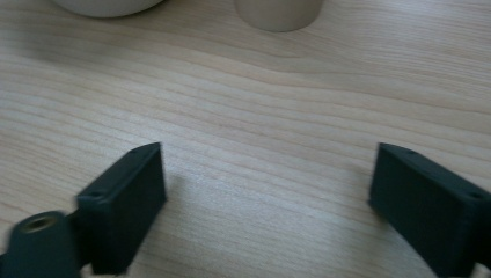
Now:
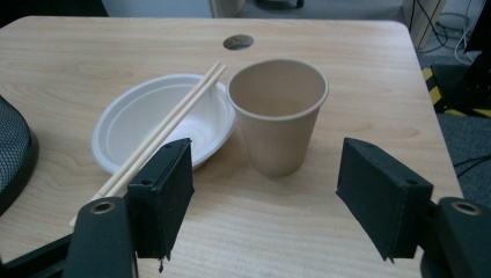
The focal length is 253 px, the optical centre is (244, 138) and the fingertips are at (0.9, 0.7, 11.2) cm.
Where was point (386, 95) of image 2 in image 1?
out of view
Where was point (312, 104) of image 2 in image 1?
out of view
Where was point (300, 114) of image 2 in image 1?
out of view
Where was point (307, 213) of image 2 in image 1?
[316, 84]
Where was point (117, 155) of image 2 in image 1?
out of view
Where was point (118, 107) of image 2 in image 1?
out of view
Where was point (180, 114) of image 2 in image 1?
out of view
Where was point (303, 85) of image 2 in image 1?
out of view
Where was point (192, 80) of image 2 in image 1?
out of view
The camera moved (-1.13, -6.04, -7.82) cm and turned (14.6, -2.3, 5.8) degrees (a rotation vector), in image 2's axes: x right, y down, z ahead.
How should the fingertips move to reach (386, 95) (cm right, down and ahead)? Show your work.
Match in image 1: out of view, so can't triangulate
Depth by eye ≈ 28.9 cm
Right of the camera = (x - centre x) × depth / focal length = (386 - 244) × 28.9 / 253 = 16.2 cm
Down from the camera = (y - centre y) × depth / focal length = (95 - 138) × 28.9 / 253 = -4.9 cm
From the fingertips = (right, down, depth) - fingertips = (16.2, -4.9, 28.9) - (0.9, 0.7, 11.2) = (15.3, -5.6, 17.7) cm
Would the fingertips close on that exact spot? no
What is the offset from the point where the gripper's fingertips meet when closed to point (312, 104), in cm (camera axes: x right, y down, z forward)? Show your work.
Match in image 1: out of view, so can't triangulate
Depth by eye ≈ 21.2 cm
Right of the camera = (x - centre x) × depth / focal length = (312 - 244) × 21.2 / 253 = 5.7 cm
Down from the camera = (y - centre y) × depth / focal length = (104 - 138) × 21.2 / 253 = -2.8 cm
From the fingertips = (right, down, depth) - fingertips = (5.7, -2.8, 21.2) - (0.9, 0.7, 11.2) = (4.8, -3.5, 10.0) cm
Would the fingertips close on that exact spot? no
